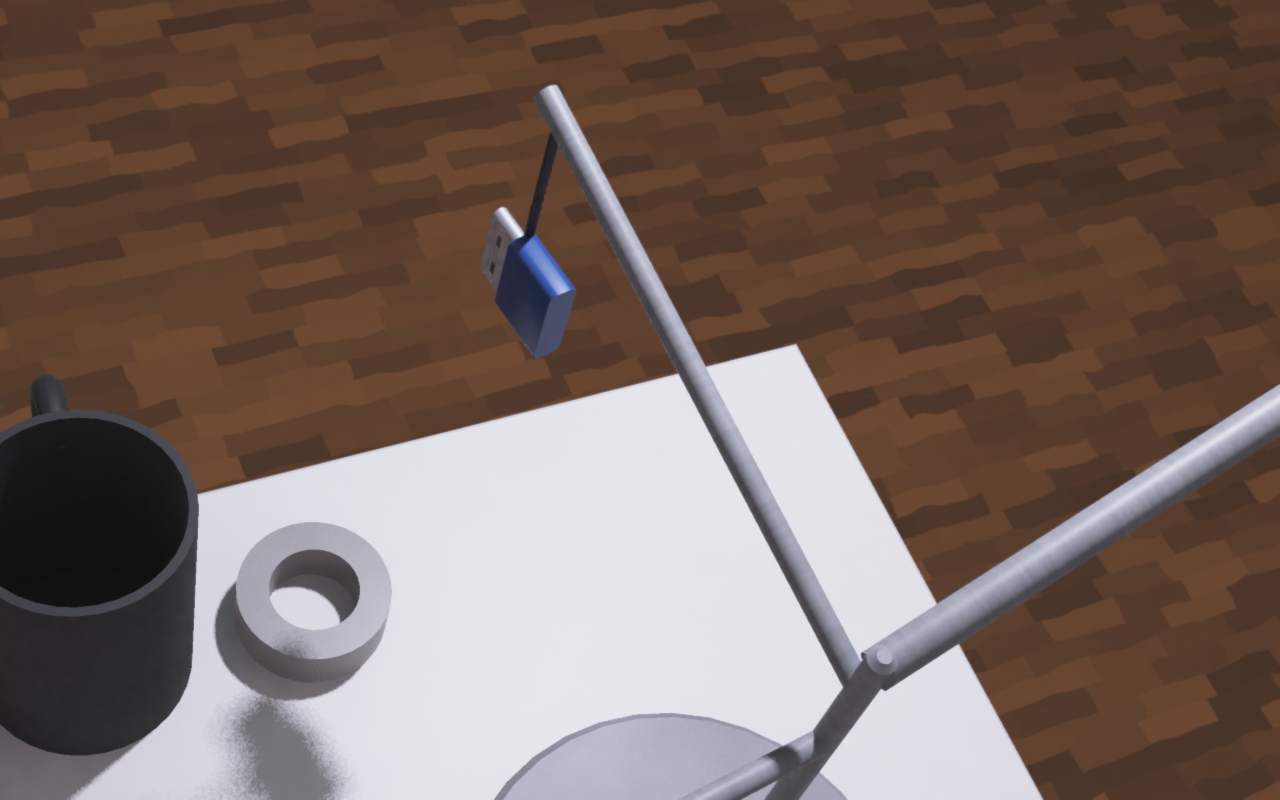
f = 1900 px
Judging by eye, the mug near (92,548) is 0.66 metres from the camera.
The plug near (527,284) is at a depth of 0.55 metres.
The depth of the surface at (1227,790) is 1.73 metres.
The depth of the surface at (890,438) is 1.87 metres.
From the viewpoint of this photo, the surface at (91,118) is 1.87 metres away.
Along the camera's viewing axis, the surface at (951,68) is 2.18 metres out.
In this photo, of the surface at (655,460) and the surface at (457,350), the more distant one is the surface at (457,350).
